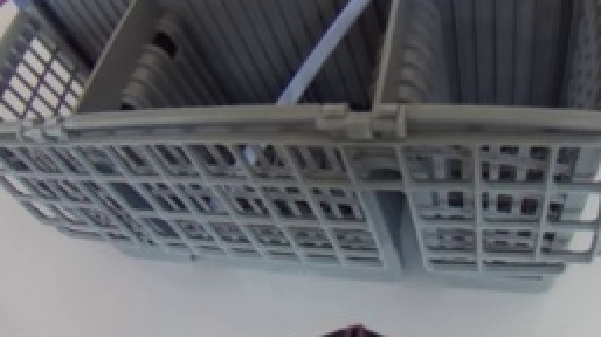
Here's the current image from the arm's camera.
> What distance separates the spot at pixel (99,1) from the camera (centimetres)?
21.8 centimetres
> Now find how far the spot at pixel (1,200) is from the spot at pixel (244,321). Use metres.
0.215 metres
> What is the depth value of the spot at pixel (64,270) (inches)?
10.9 inches
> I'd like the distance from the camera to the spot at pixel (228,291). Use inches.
9.4 inches
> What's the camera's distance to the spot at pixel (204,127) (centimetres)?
14.1 centimetres
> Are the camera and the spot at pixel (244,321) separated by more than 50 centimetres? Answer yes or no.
no
